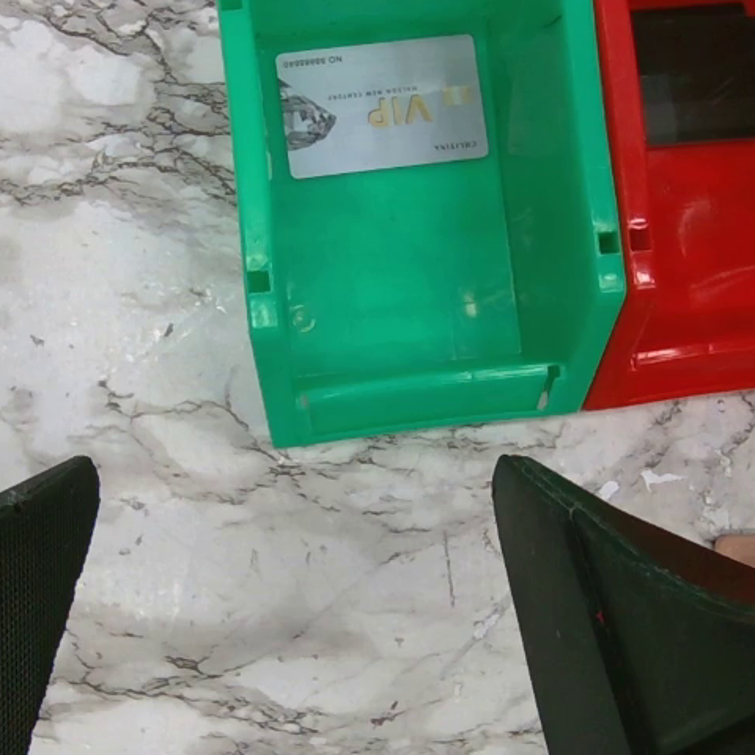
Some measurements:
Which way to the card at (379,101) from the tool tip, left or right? right
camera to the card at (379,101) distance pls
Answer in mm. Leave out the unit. 292
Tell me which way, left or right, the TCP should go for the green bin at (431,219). right
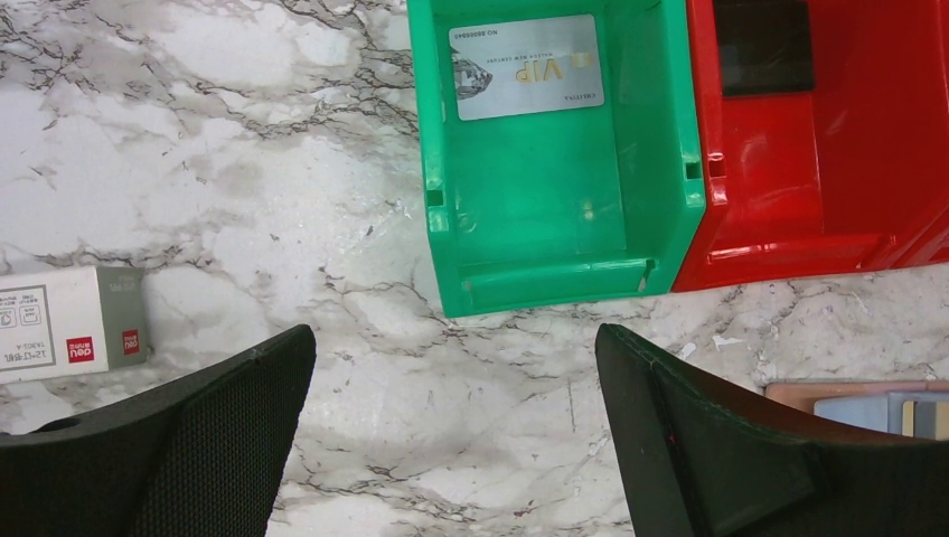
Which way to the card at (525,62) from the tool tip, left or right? right
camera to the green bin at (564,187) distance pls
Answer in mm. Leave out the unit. 286
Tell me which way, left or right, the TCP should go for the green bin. right
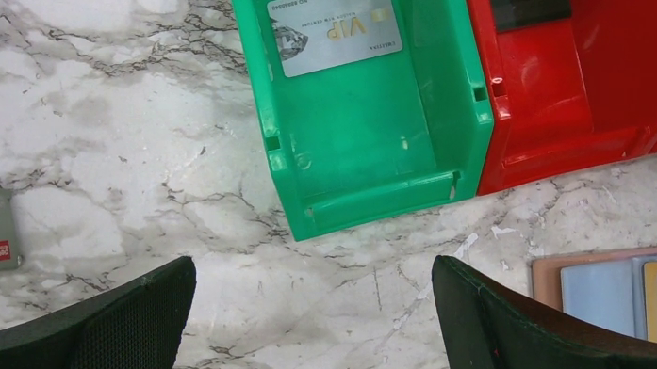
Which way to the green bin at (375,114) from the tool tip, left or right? right
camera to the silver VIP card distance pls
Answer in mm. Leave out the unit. 287
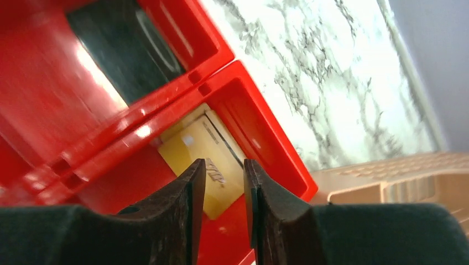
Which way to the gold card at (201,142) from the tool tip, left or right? left
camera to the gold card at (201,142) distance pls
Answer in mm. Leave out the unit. 222
